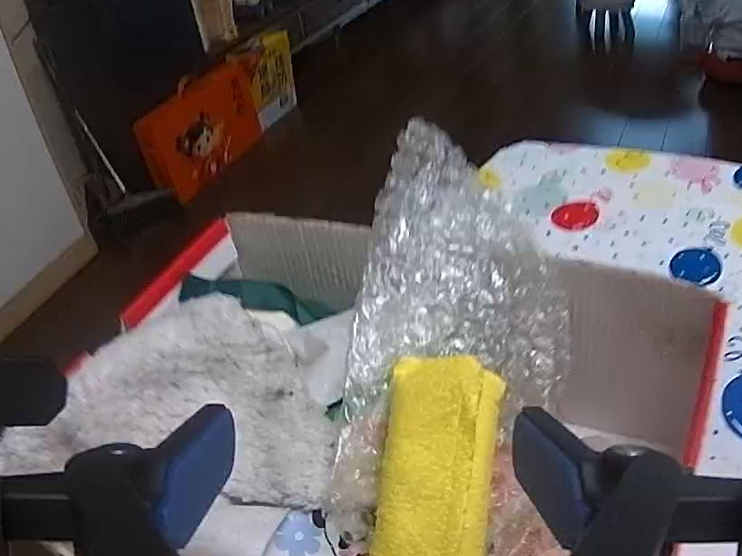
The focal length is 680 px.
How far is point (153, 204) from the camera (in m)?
2.028
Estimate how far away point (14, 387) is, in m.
0.143
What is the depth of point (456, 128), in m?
2.257
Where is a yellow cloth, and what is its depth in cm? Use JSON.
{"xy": [428, 545], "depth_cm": 22.0}
